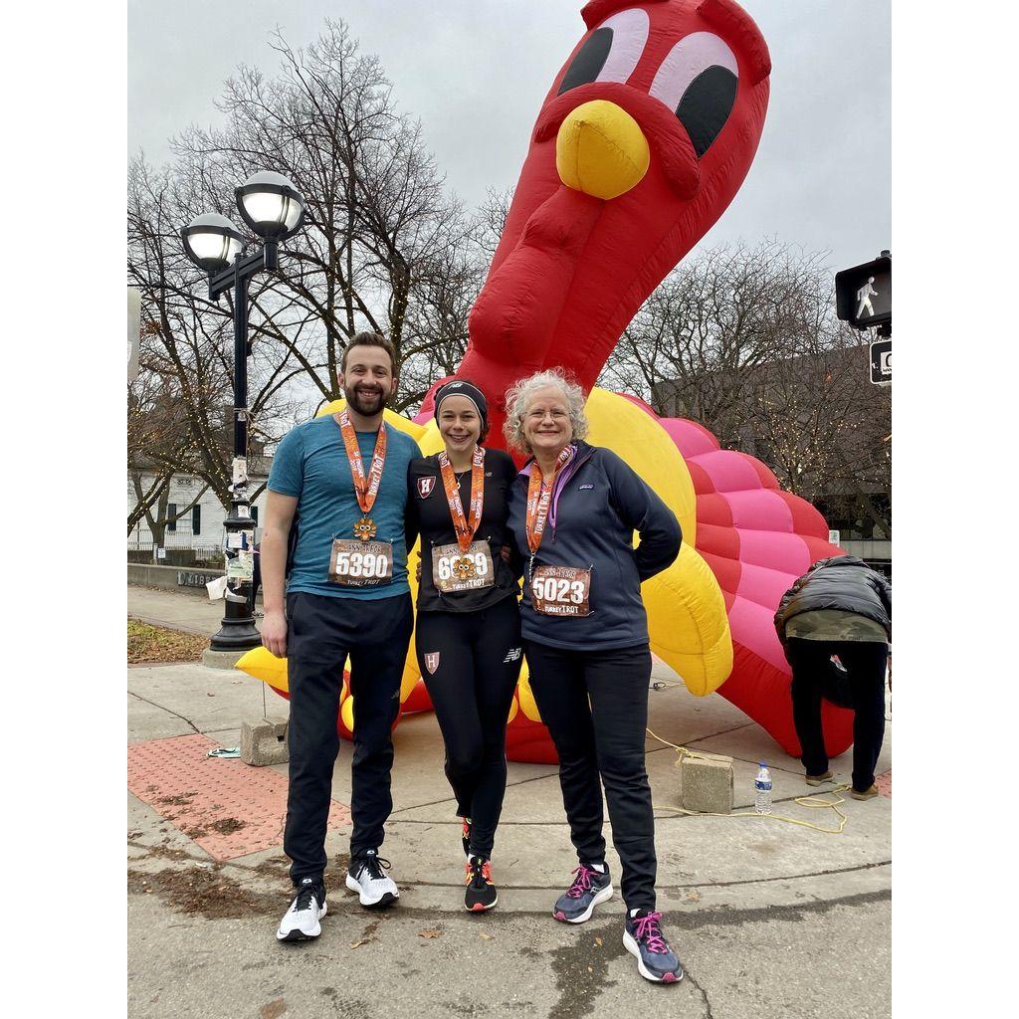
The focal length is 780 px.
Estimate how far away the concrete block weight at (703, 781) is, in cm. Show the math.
Opposite edges: (708, 755), (708, 814)
True size ≈ 31.0 cm
Apparent size = 814 - 755 = 59 px
Distance = focal length × true size / apparent size = 780 × 31.0 / 59 = 409.8 cm
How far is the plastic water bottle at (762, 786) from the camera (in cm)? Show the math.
Opposite edges: (763, 763), (763, 814)
True size ≈ 27.0 cm
Apparent size = 814 - 763 = 51 px
Distance = focal length × true size / apparent size = 780 × 27.0 / 51 = 412.9 cm
